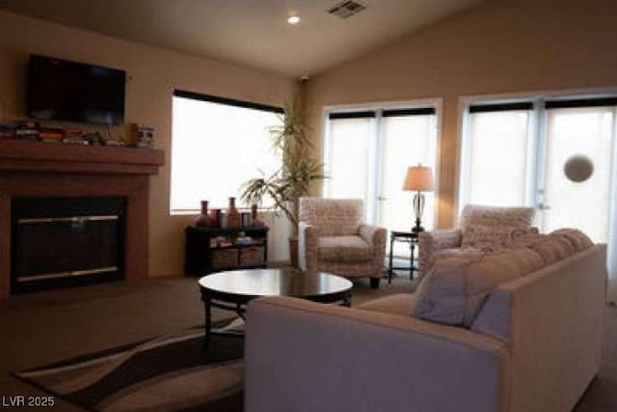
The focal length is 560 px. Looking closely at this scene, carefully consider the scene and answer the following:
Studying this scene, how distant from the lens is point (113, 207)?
544cm

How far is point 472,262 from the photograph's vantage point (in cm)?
190

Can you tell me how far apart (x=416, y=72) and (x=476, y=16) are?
0.87 metres

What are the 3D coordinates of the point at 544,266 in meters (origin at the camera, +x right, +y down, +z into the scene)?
(0.97, 0.25, 2.32)

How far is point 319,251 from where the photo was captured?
5609 mm

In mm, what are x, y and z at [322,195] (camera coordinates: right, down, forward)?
(184, -140, 7406)

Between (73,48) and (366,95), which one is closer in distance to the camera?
(73,48)

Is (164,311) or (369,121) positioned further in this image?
(369,121)

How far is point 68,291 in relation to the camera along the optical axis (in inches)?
195

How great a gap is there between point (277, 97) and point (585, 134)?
359 centimetres

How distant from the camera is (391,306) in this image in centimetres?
283

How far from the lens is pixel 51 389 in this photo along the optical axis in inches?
109

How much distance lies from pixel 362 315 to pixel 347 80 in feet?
18.1

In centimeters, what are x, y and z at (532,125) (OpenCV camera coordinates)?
(237, -85, 594)

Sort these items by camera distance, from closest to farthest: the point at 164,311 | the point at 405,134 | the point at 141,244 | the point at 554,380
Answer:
the point at 554,380 < the point at 164,311 < the point at 141,244 < the point at 405,134

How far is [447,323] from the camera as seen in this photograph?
183 cm

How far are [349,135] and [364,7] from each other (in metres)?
1.91

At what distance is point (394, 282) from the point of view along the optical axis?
6129 millimetres

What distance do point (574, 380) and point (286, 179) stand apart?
470cm

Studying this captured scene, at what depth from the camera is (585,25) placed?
5484 millimetres

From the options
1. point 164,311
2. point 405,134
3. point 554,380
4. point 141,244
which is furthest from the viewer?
point 405,134

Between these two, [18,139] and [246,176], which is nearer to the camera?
[18,139]

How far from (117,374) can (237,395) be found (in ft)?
2.28
